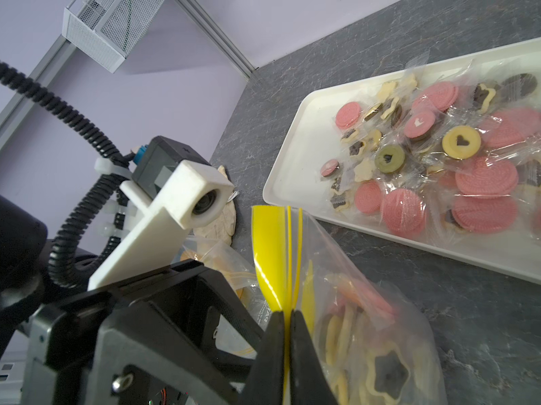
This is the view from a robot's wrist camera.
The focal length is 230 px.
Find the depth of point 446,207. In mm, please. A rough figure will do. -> 213mm
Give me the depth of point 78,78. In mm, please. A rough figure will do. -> 552mm
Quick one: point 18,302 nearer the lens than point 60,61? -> Yep
